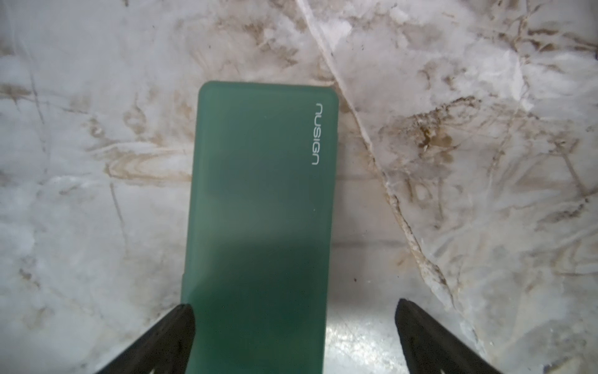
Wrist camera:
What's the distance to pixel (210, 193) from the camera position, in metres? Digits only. 0.100
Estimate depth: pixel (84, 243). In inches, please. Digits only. 5.0
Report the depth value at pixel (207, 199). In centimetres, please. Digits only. 10.0
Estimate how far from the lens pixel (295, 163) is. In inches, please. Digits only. 3.9
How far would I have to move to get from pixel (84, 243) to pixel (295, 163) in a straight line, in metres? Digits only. 0.137
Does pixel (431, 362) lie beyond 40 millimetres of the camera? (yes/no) yes
